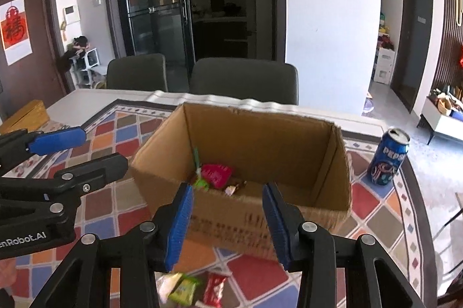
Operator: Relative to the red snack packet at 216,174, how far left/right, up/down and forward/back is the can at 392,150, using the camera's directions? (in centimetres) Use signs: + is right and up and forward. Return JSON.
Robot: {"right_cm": 31.1, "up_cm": 3.7, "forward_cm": -5.6}
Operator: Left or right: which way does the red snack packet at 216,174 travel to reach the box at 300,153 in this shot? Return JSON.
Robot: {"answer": "right"}
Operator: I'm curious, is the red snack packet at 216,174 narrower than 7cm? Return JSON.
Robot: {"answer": true}
